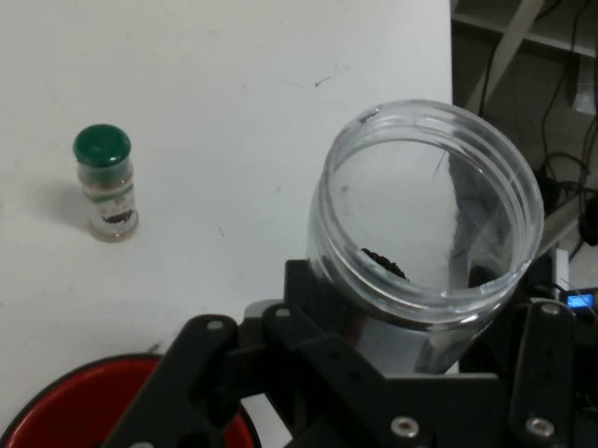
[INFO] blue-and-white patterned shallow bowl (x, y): No blue-and-white patterned shallow bowl visible.
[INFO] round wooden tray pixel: Can't see any round wooden tray.
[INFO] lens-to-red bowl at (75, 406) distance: 351 millimeters.
